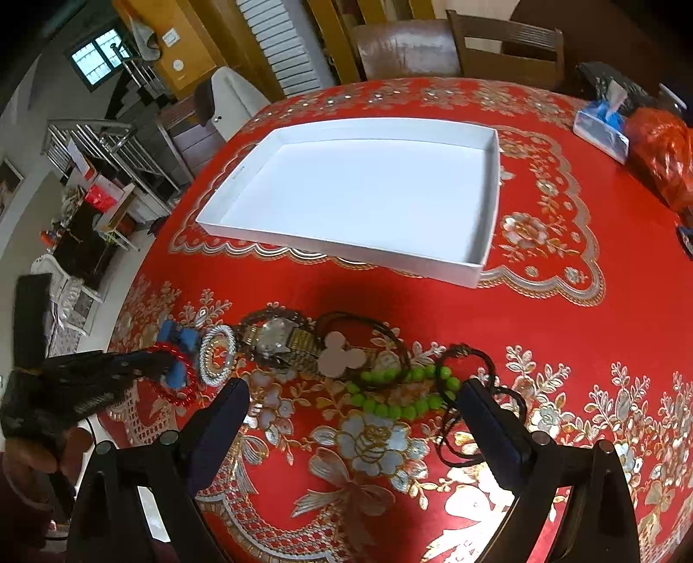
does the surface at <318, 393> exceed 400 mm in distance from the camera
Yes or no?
No
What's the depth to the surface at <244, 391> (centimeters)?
Approx. 10.7 cm
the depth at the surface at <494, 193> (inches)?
Approx. 7.6 in
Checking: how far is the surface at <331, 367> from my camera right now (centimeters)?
Approx. 19.2 cm
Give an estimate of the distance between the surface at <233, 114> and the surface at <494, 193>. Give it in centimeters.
Approx. 95.1 cm
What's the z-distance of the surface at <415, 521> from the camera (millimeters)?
Approx. 136 mm
